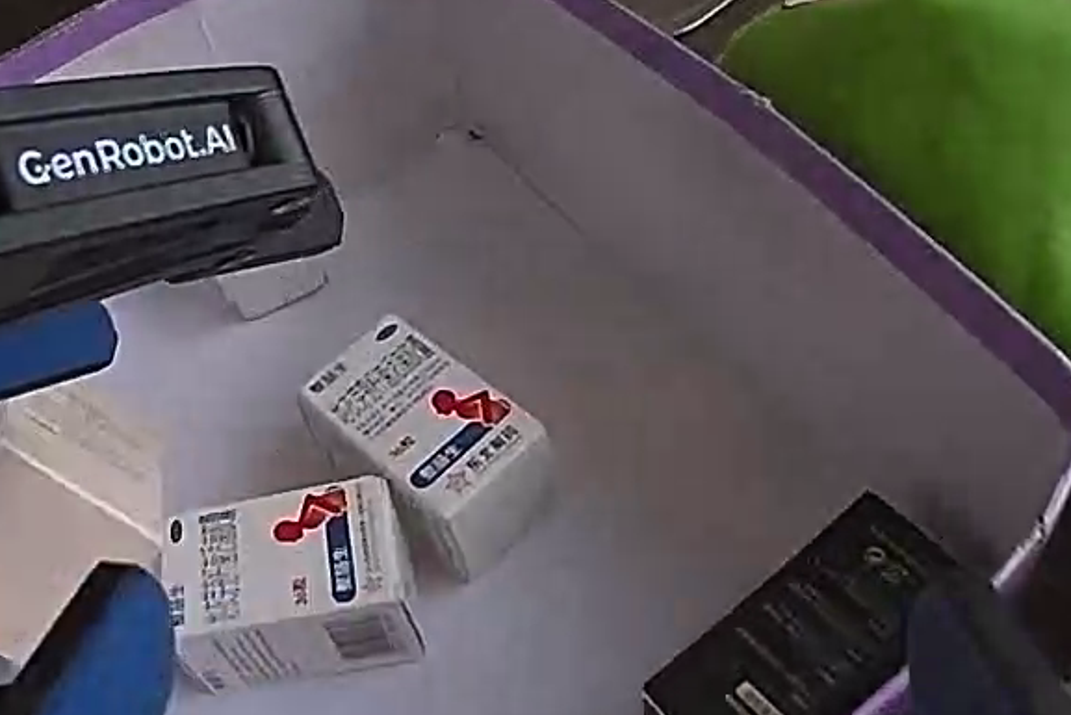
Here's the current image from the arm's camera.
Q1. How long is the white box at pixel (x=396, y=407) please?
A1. 7.5 cm.

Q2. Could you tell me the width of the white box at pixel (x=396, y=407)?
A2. 4.1 cm.

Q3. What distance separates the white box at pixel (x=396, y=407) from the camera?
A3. 32.7 cm.

